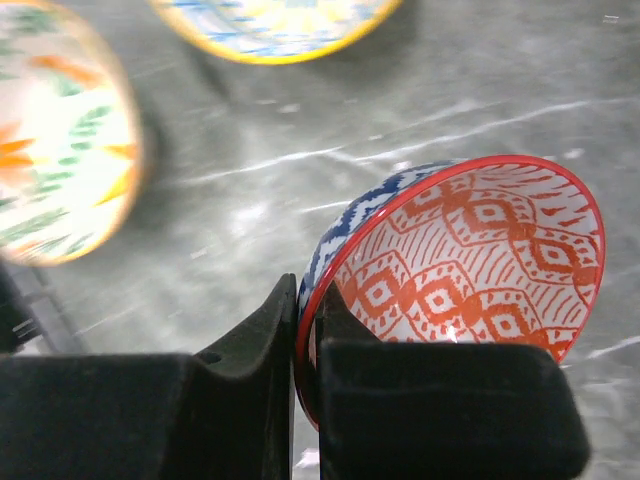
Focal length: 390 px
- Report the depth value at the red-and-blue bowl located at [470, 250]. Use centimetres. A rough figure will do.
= 15
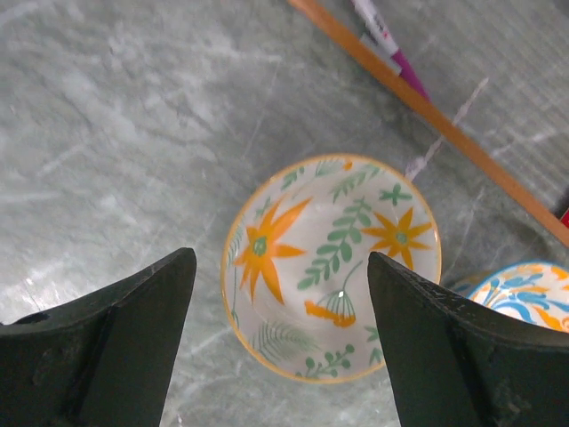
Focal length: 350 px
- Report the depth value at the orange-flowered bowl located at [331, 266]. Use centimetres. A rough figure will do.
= 23
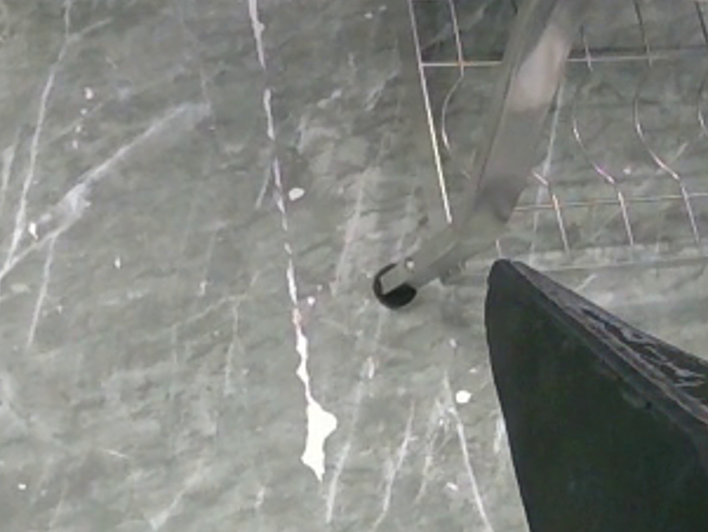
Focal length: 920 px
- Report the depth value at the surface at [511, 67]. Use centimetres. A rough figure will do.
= 32
